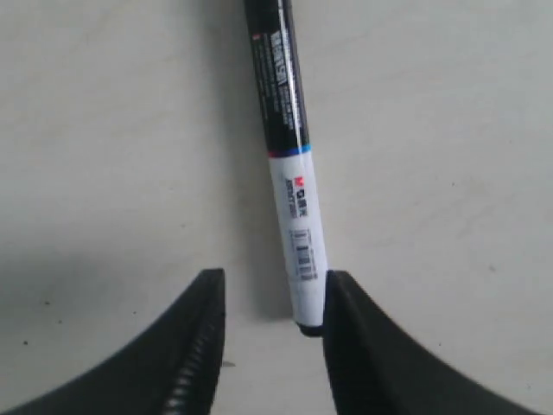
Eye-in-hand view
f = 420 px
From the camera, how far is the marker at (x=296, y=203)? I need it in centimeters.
14.6
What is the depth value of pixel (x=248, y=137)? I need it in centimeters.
15.0
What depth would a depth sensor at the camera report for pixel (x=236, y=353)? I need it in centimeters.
17.3
